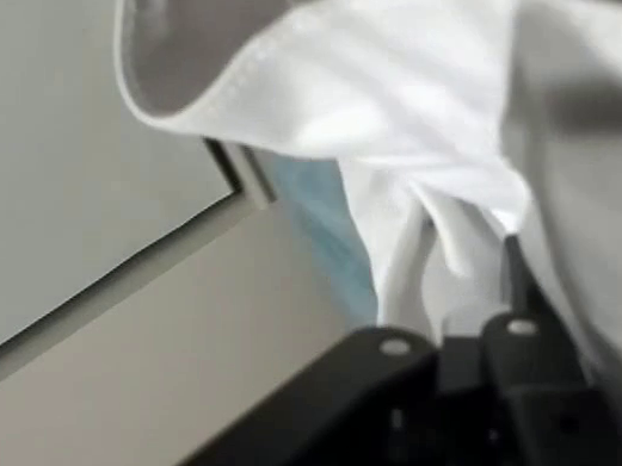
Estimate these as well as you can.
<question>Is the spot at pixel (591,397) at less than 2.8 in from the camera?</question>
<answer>No.</answer>
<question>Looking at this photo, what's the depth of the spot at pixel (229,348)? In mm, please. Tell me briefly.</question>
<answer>The spot at pixel (229,348) sits 1723 mm from the camera.</answer>
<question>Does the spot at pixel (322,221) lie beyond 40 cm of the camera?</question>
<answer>Yes.</answer>
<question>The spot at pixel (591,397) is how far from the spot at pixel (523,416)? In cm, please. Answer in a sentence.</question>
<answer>A string stretched from the spot at pixel (523,416) to the spot at pixel (591,397) would measure 1.0 cm.</answer>
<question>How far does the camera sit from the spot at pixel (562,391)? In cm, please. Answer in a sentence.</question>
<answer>In this image, the depth of the spot at pixel (562,391) is roughly 10.3 cm.</answer>
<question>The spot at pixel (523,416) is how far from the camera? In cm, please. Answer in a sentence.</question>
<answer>The distance from the camera to the spot at pixel (523,416) is 9.8 cm.</answer>
